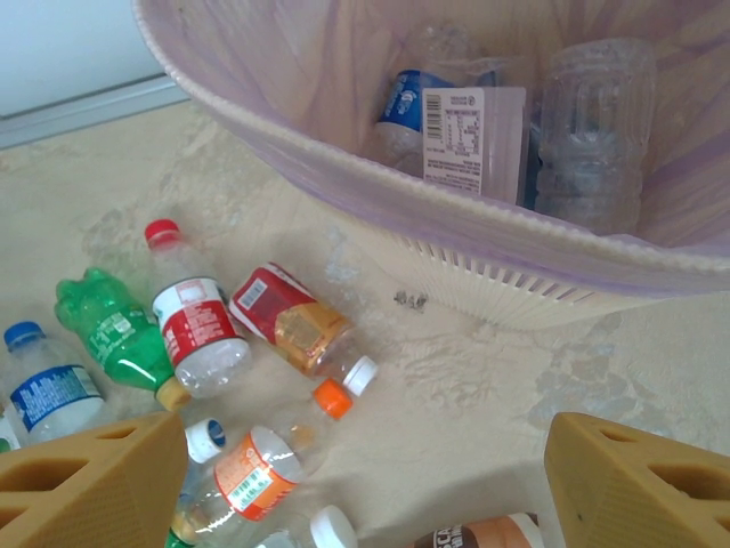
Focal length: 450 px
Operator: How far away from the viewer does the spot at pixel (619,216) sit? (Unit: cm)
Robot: 28.6cm
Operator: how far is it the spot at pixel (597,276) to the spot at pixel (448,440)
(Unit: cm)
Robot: 28.7cm
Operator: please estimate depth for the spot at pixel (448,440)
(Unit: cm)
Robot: 36.7cm
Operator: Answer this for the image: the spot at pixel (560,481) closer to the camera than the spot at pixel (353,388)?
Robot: yes
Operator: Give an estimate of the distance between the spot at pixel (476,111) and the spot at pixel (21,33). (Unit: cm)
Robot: 54.6cm
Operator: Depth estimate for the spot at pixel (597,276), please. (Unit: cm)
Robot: 11.4cm
